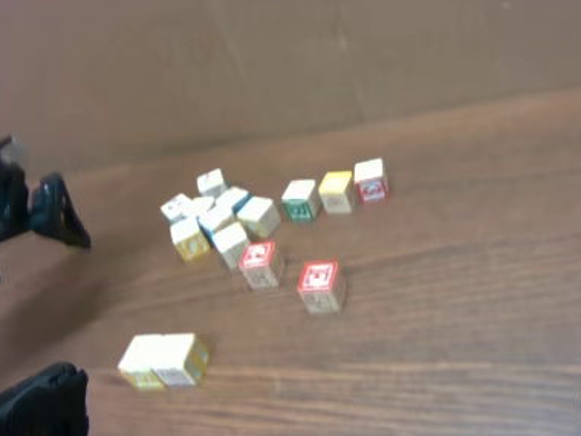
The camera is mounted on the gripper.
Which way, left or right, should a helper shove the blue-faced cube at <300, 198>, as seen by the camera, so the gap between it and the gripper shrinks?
right
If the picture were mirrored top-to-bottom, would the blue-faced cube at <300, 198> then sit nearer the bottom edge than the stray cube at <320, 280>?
yes
